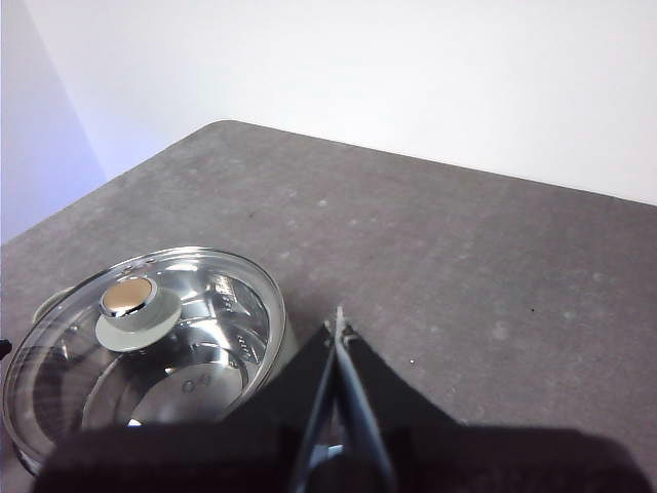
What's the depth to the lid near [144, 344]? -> 14.1 inches
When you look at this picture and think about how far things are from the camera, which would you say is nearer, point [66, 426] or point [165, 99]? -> point [66, 426]
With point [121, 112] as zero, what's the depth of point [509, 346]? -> -32.1 inches
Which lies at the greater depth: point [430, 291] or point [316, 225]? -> point [316, 225]
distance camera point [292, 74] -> 36.4 inches
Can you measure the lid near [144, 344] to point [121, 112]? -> 46.4 inches
